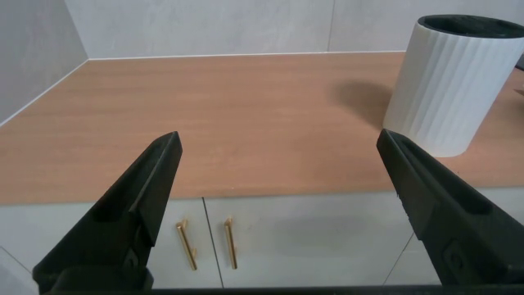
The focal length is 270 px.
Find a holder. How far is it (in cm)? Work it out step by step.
Pixel: (453, 82)
Edges: (407, 50), (493, 100)
Apparent span = √((493 − 407)² + (100 − 50)²) = 99 px
Physical span ≈ 14.4 cm
Depth = focal length × physical span ÷ apparent span = 270 × 14.4 ÷ 99 = 39.3 cm
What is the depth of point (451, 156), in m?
0.45
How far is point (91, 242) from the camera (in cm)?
7.6
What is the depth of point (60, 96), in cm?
64.7
